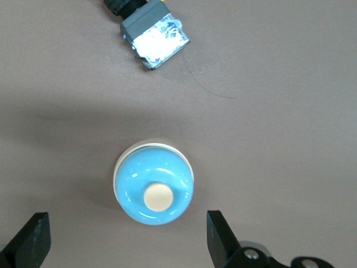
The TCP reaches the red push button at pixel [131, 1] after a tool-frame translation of 0.001 meters right, 0.137 meters up and 0.033 meters forward.
